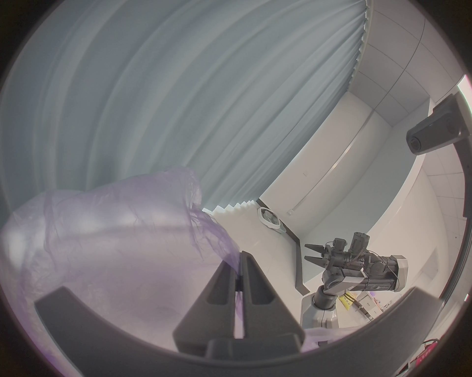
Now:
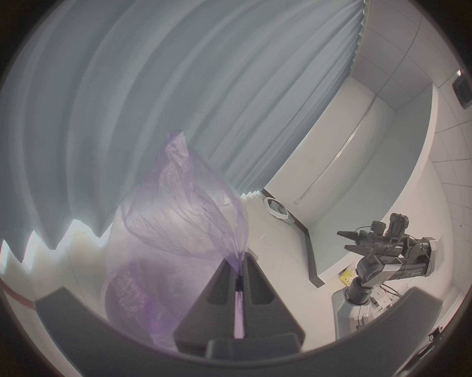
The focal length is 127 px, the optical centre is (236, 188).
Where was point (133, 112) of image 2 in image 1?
[144, 143]
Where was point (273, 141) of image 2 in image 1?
[266, 157]
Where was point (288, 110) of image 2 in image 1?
[279, 131]
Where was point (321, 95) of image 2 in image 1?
[315, 112]
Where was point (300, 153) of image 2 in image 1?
[294, 166]
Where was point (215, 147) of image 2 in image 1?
[210, 166]
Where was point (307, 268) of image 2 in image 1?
[294, 276]
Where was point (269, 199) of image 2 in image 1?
[263, 209]
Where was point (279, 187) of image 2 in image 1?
[272, 198]
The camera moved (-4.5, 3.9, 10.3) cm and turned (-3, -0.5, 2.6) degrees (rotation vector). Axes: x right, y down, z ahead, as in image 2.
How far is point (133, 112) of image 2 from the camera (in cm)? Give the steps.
In image 1: (144, 143)
Lens distortion: too large to triangulate
Depth by eye ≈ 22.2 cm
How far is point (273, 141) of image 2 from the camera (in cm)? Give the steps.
In image 1: (266, 157)
Lens distortion: small
Corrected for the turn = (266, 157) rotated by (3, 0.5, -2.6) degrees = (266, 148)
Parallax in x = 266 - 273 = -7 px, too small to triangulate
Depth by eye ≈ 97.7 cm
